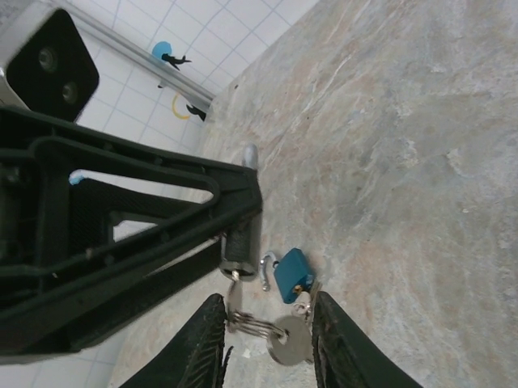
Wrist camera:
- find the forward offset of the small blue padlock at column 291, row 273 from the fingertips along the approach axis
A rough figure will do.
- Along the tool axis, the small blue padlock at column 291, row 273 sits beyond the tool tip by 150 mm.
- How far is the small blue padlock at column 291, row 273 laterally from where the fingertips are? A rough figure will do.
- The lateral offset of the small blue padlock at column 291, row 273 from the gripper fingertips is 22 mm to the right.
